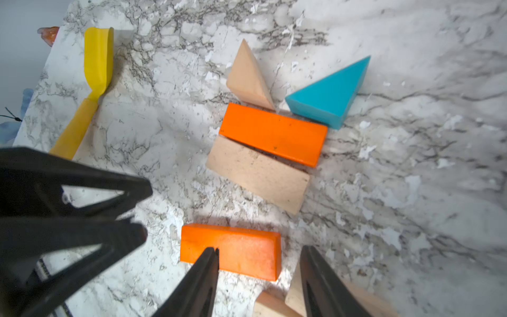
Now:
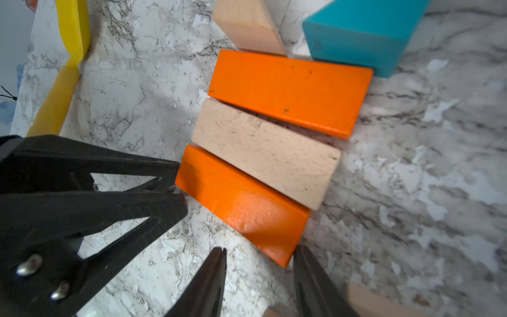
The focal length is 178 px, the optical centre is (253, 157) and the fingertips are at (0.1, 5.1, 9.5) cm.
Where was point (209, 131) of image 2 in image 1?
[219, 159]
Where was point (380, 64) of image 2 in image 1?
[331, 122]
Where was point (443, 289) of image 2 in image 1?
[373, 264]
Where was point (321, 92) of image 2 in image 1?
[297, 137]
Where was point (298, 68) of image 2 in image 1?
[282, 121]
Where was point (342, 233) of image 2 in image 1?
[313, 231]
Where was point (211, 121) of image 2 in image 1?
[221, 152]
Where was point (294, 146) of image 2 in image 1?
[280, 171]
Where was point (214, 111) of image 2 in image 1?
[224, 145]
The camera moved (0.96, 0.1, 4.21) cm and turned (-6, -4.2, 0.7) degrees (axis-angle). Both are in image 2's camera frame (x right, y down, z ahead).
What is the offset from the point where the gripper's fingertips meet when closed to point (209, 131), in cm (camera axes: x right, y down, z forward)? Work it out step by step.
Match in image 1: (219, 159)
Lens distortion: small
Corrected for the turn = (219, 159) rotated by (6, 4.2, -0.7) degrees = (232, 141)
Parallax in x = 232 - 209 = 23 px
Pixels from centre = 232 - 253 = -21 px
Depth = (focal length * move right - pixels from centre * move ahead) / parallax = (178 * 0.96 - (-21) * 4.21) / 23 = (170.88 - (-88.41)) / 23 = 259.29 / 23 = 11.3 cm
Right of the camera = (x - centre x) * depth / focal length = (209 - 253) * 11.3 / 178 = -2.8 cm
Down from the camera = (y - centre y) * depth / focal length = (131 - 157) * 11.3 / 178 = -1.7 cm
Offset = (right, down, depth) - fingertips = (-2.8, -1.7, 11.3) - (0.1, 5.1, 9.5) = (-2.9, -6.8, 1.8) cm
Is that point where the fingertips would close? no
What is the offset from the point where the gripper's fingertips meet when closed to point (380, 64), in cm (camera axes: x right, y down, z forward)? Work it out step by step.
Match in image 1: (331, 122)
Lens distortion: small
Corrected for the turn = (331, 122) rotated by (6, 4.2, -0.7) degrees = (349, 99)
Parallax in y = 99 - 64 = 35 px
Pixels from centre = 99 - 157 = -58 px
Depth = (focal length * move down - pixels from centre * move ahead) / parallax = (178 * 0.1 - (-58) * 4.21) / 35 = (17.8 - (-244.18)) / 35 = 261.98 / 35 = 7.5 cm
Right of the camera: about 5.3 cm
Down from the camera: about -3.7 cm
Offset = (right, down, depth) - fingertips = (5.3, -3.7, 7.5) - (0.1, 5.1, 9.5) = (5.2, -8.8, -2.0) cm
Is that point where the fingertips would close? no
